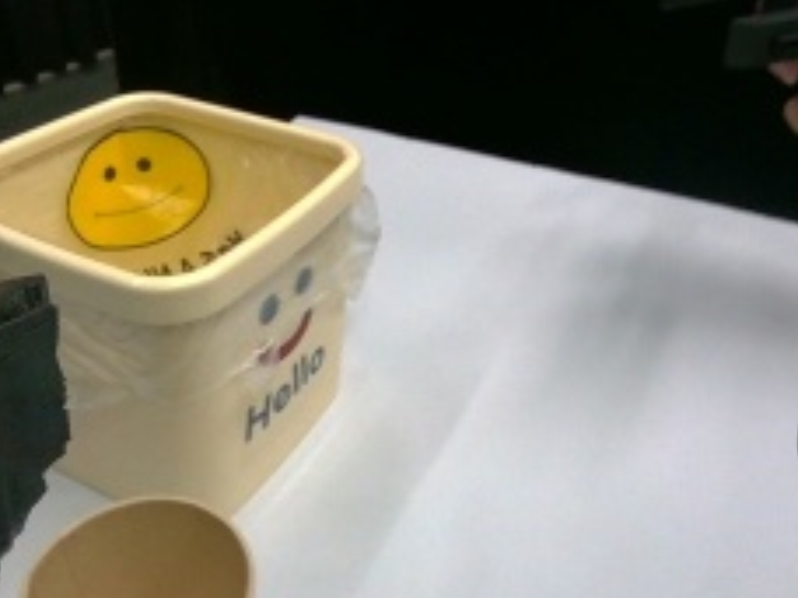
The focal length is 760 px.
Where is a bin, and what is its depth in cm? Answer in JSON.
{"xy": [183, 208], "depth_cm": 45.2}
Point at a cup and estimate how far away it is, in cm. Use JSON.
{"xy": [134, 592], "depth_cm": 29.3}
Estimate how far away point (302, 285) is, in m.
0.355
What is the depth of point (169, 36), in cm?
141.7
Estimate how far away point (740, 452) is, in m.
0.414
